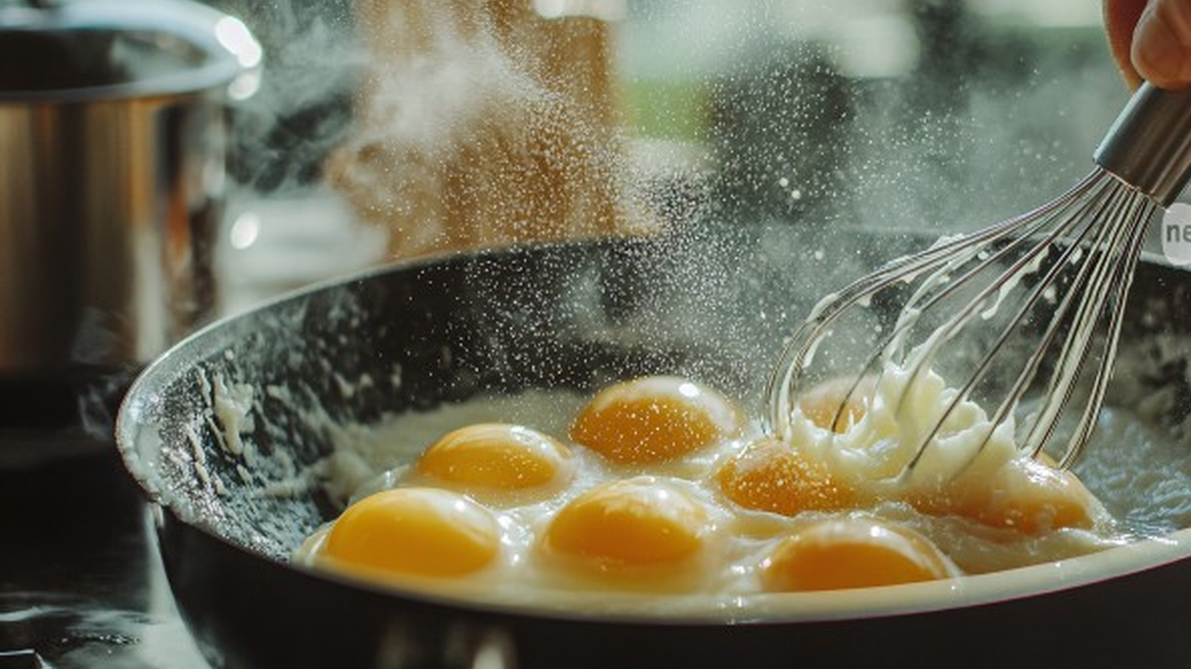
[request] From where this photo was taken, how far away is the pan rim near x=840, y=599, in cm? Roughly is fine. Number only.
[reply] 36
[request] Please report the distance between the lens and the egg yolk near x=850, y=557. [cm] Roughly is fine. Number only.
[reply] 44
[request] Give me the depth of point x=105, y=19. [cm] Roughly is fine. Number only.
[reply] 69
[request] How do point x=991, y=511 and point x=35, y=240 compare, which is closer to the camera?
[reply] point x=991, y=511
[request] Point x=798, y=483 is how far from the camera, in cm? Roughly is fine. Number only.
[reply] 50
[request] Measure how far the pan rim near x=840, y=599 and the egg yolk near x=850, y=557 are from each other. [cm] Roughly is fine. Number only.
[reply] 8
